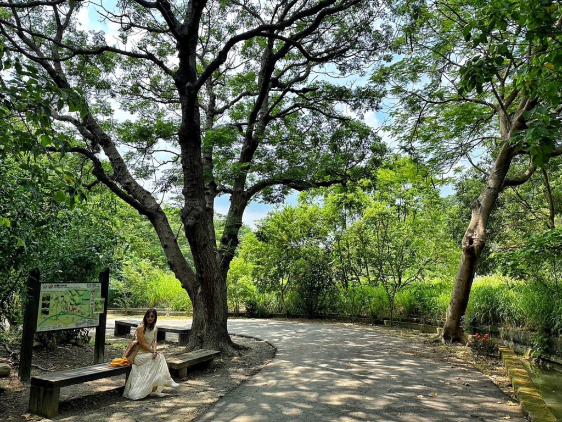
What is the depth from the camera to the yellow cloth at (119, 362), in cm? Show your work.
Opposite edges: (109, 365), (129, 362)
True size across the view ≈ 29.4 cm
Size in pixels = √((129 − 109)² + (365 − 362)²) = 20 px
Focal length ≈ 360 px
Distance from the camera = focal length × true size ÷ size in pixels = 360 × 29.4 ÷ 20 = 529.2 cm
